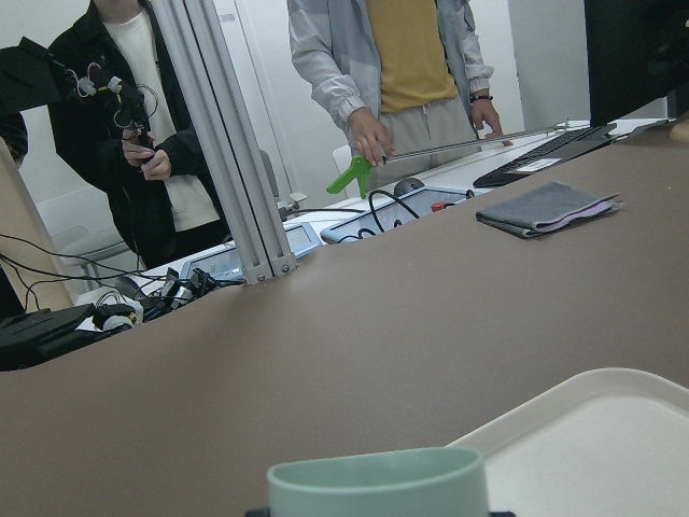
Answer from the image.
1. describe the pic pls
An indoor workspace with a brown tabletop in front, a metal post and messy cables on the left, and two people standing behind it with their heads out of frame.
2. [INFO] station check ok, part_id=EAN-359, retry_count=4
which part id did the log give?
The part id is EAN-359.
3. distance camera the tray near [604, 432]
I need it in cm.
27.4
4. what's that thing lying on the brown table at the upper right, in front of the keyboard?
It's a folded grey cloth.
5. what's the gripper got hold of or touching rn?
It looks to be holding a light green cup, with dark fingertips just visible on either side of it.
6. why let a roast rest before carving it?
Resting helps the meat hold on to its juices, so less runs out when you cut it.
